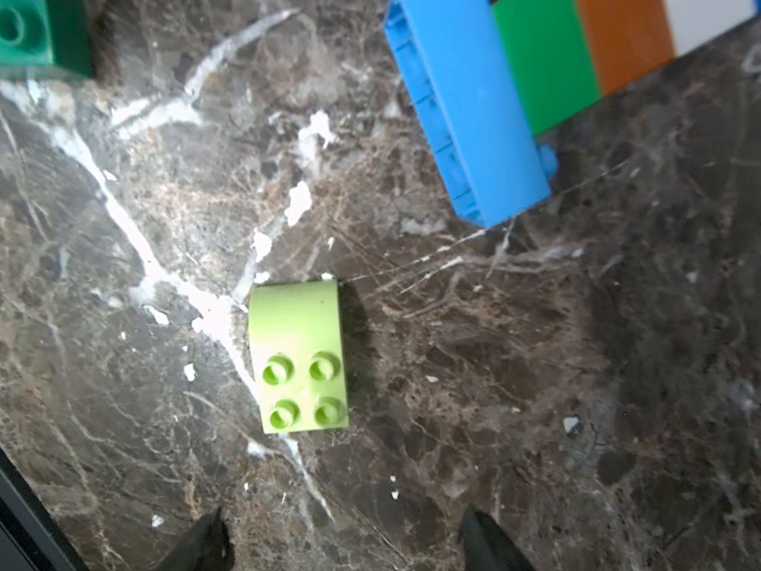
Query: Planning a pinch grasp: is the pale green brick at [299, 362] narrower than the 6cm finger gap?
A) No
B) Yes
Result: B
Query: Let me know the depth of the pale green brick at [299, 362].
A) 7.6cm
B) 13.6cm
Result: B
